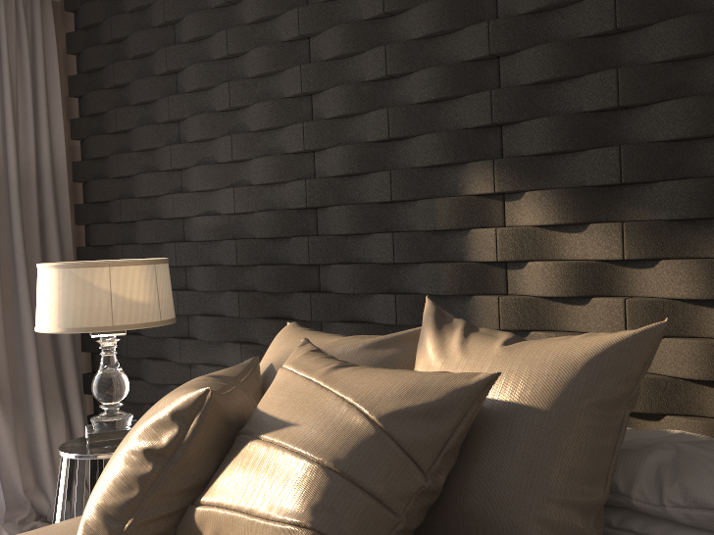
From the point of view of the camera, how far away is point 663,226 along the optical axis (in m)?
2.14

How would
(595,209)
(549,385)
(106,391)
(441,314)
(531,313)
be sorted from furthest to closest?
(106,391) → (531,313) → (595,209) → (441,314) → (549,385)

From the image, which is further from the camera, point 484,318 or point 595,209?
point 484,318

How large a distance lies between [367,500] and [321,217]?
159cm

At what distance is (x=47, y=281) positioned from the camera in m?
2.91

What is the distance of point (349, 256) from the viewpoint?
9.66 ft

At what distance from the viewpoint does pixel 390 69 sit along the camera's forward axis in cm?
273

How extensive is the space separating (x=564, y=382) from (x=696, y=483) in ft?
1.08

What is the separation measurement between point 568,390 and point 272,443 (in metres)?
0.59

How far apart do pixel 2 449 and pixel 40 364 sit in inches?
15.9

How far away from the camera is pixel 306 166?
3078mm

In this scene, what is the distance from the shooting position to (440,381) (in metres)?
1.66

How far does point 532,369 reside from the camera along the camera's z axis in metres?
1.72

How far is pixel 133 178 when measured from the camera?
3.83 meters

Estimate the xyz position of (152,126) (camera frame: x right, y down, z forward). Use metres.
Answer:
(-0.85, -0.59, 3.67)

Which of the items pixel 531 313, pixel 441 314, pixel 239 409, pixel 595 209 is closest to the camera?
pixel 239 409

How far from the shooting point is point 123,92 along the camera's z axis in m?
3.88

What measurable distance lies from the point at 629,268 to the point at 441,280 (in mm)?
600

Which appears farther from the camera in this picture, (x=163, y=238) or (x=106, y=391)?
(x=163, y=238)

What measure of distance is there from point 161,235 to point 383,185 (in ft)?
4.22

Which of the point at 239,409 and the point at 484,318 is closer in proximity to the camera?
the point at 239,409

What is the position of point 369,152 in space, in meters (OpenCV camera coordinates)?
(0.04, -0.38, 2.83)

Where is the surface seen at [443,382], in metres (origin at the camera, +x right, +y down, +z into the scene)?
(0.17, 0.22, 1.65)
